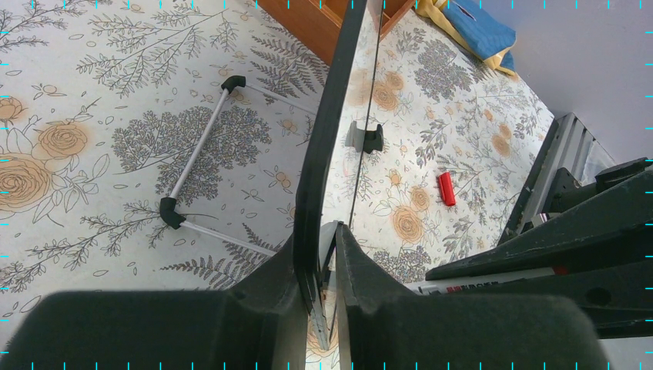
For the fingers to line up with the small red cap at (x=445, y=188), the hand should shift 142 mm right.
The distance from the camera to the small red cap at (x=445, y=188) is 395 mm.
